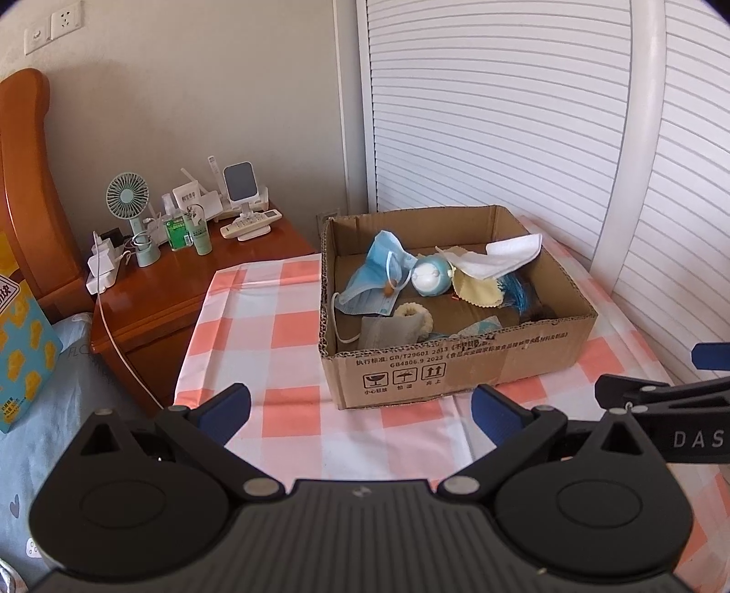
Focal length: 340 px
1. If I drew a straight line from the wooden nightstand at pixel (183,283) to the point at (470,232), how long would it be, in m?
0.502 m
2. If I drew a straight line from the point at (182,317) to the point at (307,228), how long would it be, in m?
0.608 m
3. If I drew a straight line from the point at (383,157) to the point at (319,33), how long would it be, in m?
0.415 m
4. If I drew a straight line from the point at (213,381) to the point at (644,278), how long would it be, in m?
0.565 m
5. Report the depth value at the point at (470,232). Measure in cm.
46.5 cm
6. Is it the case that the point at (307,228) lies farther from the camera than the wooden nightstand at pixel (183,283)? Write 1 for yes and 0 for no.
1
